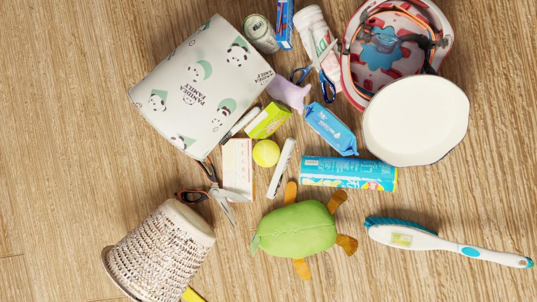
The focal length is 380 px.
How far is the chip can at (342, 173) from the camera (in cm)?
86.2
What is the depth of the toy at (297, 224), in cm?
88.2
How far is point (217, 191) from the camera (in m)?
0.932
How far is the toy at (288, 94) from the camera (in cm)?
89.0
